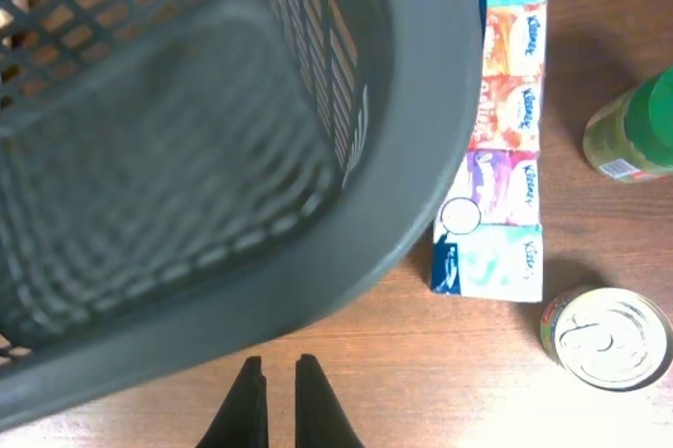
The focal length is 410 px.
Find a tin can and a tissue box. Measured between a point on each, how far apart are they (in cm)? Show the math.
Tin can: at (605, 340), depth ~ 29.6 cm
Tissue box: at (490, 189), depth ~ 29.1 cm
Offset in the image plane ~ 13.9 cm
Depth offset = 29.6 - 29.1 = 0.5 cm
Distance = sqrt(offset in the image plane**2 + depth offset**2) = sqrt(13.9**2 + 0.5**2) = 13.9 cm
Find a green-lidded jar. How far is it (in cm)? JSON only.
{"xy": [648, 120], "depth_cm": 25.3}
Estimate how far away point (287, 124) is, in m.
0.356
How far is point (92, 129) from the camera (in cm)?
39.7
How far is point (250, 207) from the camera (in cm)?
36.0
